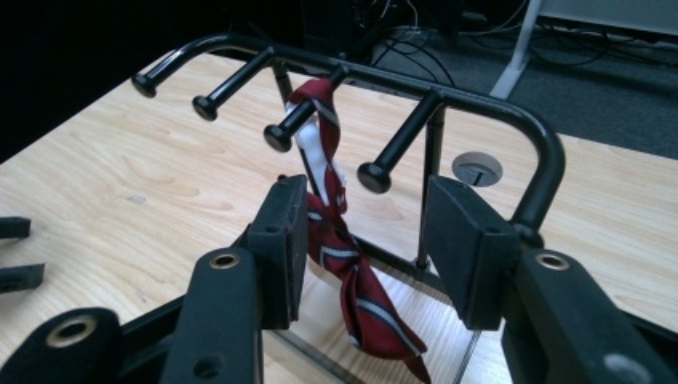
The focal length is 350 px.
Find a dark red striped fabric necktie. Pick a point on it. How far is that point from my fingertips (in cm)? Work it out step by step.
Where the fingertips would meet: pixel (365, 212), depth ≈ 11.2 cm
Dark red striped fabric necktie: pixel (382, 336), depth ≈ 16.2 cm
Ahead = object depth - fingertip depth = 16.2 - 11.2 = 5.0 cm
Right of the fingertips ≈ 1.2 cm
Down from the fingertips ≈ 6.1 cm
Total distance = sqrt(ahead^2 + right^2 + down^2) = sqrt(5.0^2 + 1.2^2 + 6.1^2) = 8.0 cm
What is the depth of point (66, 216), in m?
0.383
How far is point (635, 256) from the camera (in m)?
0.278
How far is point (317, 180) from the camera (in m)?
0.190
